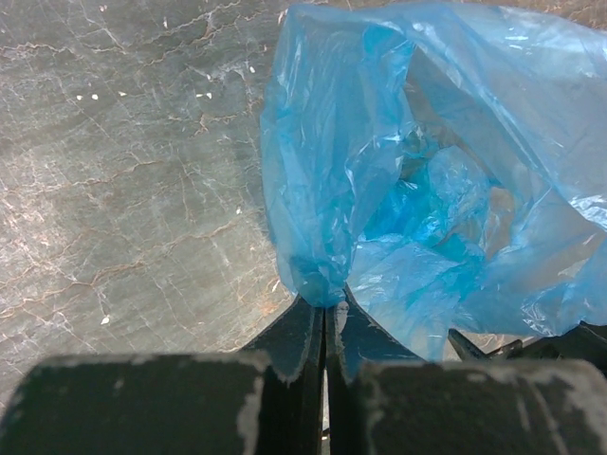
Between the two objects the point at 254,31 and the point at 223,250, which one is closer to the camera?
the point at 254,31

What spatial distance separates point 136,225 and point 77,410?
237 mm

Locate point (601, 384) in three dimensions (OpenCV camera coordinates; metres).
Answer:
(0.023, 0.012, 0.030)

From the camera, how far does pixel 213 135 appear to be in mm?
258

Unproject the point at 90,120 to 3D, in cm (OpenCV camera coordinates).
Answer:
(-11.5, -5.8, 23.0)

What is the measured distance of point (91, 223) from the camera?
24.3 cm

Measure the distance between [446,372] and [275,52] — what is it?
0.24 meters

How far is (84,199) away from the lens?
0.24 meters

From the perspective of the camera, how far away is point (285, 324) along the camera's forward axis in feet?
0.31

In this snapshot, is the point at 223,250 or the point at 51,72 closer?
the point at 51,72

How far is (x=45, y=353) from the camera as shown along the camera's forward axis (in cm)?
25.1

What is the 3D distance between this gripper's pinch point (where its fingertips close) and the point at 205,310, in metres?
0.16

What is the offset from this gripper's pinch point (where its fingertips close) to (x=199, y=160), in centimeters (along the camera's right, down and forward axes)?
(-7.2, -6.0, 10.9)

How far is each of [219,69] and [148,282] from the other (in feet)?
0.45

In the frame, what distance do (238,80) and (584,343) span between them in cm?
26.0

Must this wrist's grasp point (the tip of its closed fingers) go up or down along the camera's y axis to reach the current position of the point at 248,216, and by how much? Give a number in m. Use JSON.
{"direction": "up", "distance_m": 0.026}

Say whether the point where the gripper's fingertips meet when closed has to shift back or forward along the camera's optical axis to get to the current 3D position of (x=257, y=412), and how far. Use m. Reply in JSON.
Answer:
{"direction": "back", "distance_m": 0.116}

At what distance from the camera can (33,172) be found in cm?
22.5

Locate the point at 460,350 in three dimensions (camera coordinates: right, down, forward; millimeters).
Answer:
(99, 78, 251)

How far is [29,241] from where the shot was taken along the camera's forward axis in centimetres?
23.3

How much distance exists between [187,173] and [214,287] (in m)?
0.08

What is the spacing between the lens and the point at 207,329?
0.29 m

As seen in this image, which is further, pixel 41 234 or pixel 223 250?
pixel 223 250

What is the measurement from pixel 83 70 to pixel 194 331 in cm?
17.2

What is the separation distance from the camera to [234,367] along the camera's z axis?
3.3 cm
